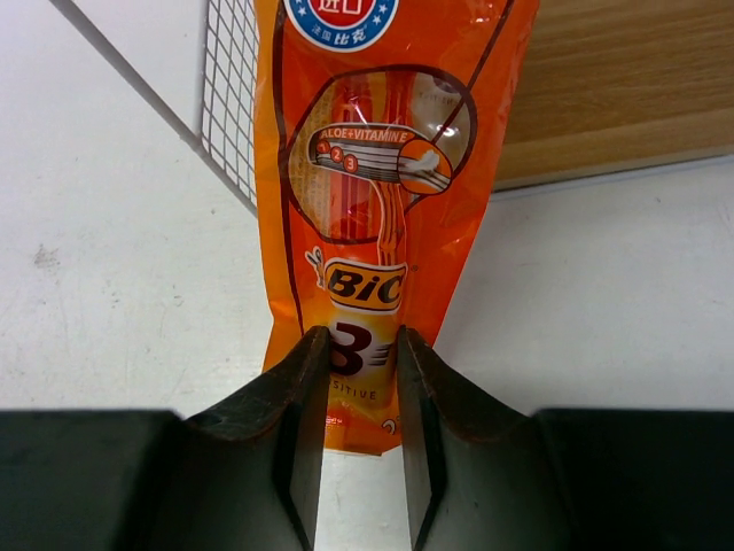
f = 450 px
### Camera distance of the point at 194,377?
About 225 millimeters from the camera.

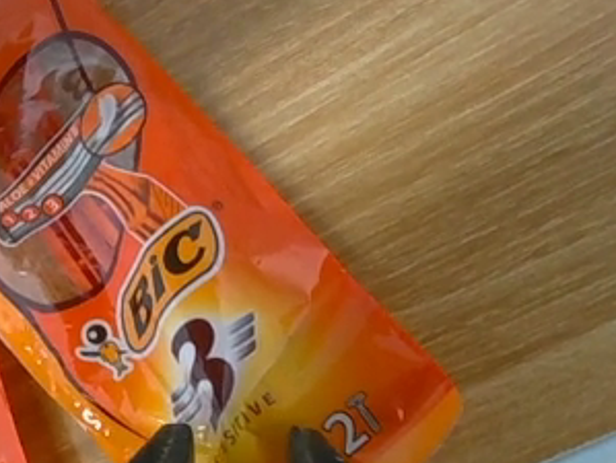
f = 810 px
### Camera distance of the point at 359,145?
About 180 millimeters from the camera.

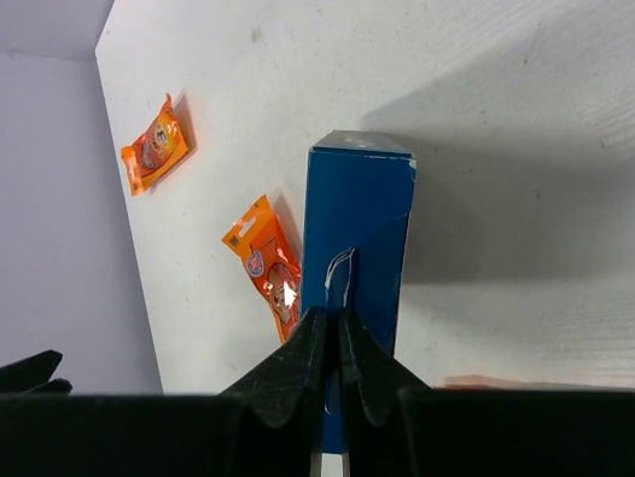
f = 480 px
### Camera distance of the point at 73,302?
About 779 millimeters from the camera.

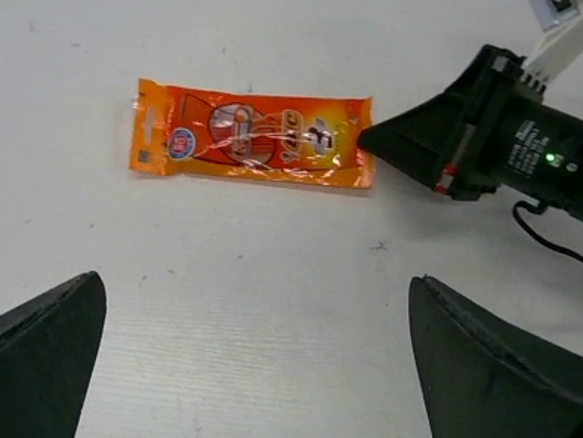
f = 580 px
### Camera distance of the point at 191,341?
About 405 millimeters from the camera.

